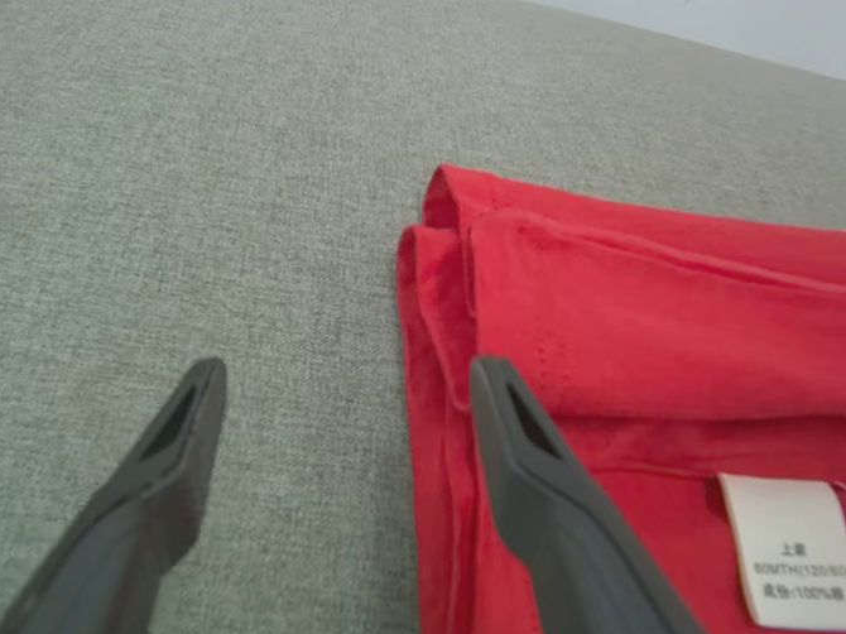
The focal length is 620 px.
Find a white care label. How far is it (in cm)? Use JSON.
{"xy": [798, 568], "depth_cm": 12.0}
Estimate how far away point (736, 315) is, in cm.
13.5
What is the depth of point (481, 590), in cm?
10.6
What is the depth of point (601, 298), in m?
0.131
